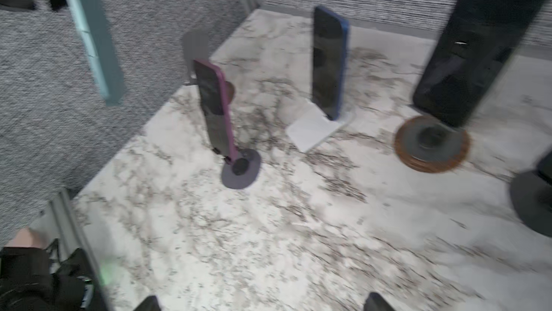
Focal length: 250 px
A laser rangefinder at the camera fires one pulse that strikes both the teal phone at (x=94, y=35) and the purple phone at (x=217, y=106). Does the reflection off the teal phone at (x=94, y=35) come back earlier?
yes
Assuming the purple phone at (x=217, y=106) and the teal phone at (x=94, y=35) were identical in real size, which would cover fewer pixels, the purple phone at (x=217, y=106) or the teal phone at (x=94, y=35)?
the purple phone
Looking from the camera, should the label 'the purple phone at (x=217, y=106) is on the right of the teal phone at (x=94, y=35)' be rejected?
no
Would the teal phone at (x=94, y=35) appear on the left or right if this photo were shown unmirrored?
left
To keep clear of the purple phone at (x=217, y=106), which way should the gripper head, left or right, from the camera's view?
right
